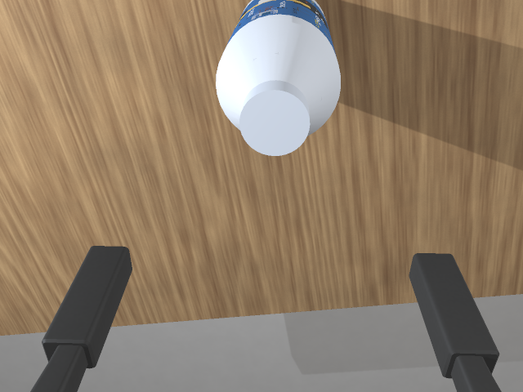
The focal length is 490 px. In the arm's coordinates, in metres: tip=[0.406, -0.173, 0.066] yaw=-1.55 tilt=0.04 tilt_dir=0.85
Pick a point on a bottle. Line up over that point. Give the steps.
Bottle: pixel (279, 74)
Going straight down, the gripper lands at: (279, 121)
Error right in the image ≈ -0.001 m
Error up in the image ≈ 0.014 m
Image right, in the arm's axes = (cos(yaw), sin(yaw)) = (cos(-1.55), sin(-1.55)) = (0.021, -1.000)
Image up, in the arm's axes = (-sin(yaw), cos(yaw)) = (1.000, 0.021)
Move = error right * image right + error up * image up = -0.001 * (0.021, -1.000) + 0.014 * (1.000, 0.021) = (0.014, 0.001) m
Target = tip + move = (0.406, -0.173) + (0.014, 0.001) = (0.420, -0.172) m
Distance to move = sqrt(0.014^2 + 0.001^2) = 0.014 m
Lined up to begin with (within 0.02 m)? 0.014 < 0.02, so yes
